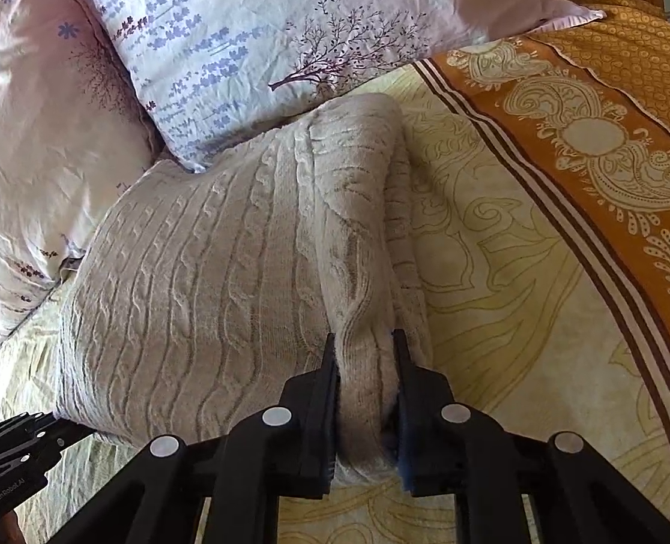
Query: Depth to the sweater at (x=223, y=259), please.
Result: 16.6 cm
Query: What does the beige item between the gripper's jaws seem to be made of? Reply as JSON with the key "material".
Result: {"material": "knitted yarn"}
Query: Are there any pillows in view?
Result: Yes, there are pillows at the top and left of the photo.
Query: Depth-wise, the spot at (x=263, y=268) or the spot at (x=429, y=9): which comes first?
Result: The spot at (x=263, y=268)
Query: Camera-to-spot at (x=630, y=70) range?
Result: 17.3 cm
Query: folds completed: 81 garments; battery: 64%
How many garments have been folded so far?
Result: So far, 81 garments have been folded.
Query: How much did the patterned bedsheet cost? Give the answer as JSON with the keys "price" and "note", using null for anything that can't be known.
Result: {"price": null, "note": "The price can't be told from the photo."}
